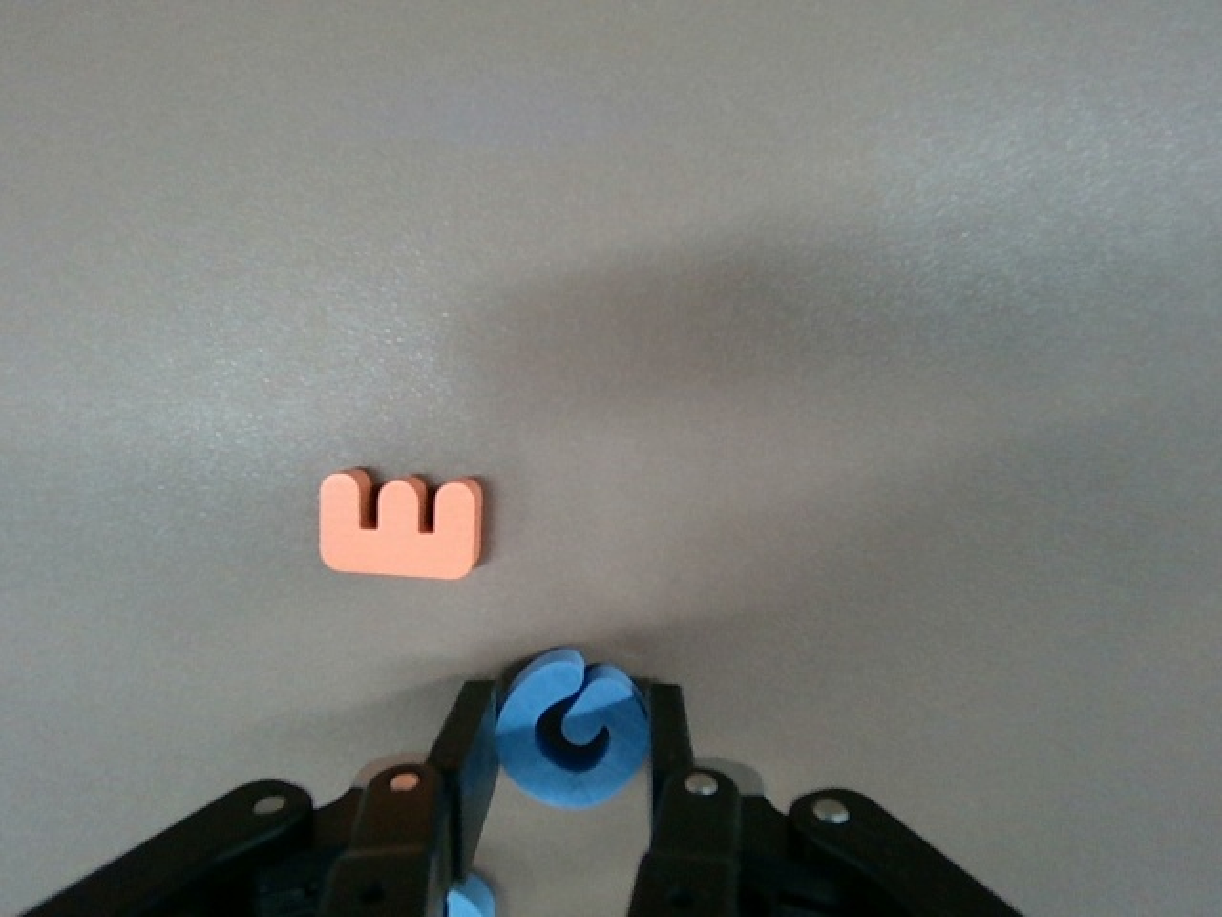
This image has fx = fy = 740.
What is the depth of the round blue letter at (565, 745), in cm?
15.5
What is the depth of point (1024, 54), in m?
0.143
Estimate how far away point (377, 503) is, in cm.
15.5
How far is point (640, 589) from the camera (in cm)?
15.9
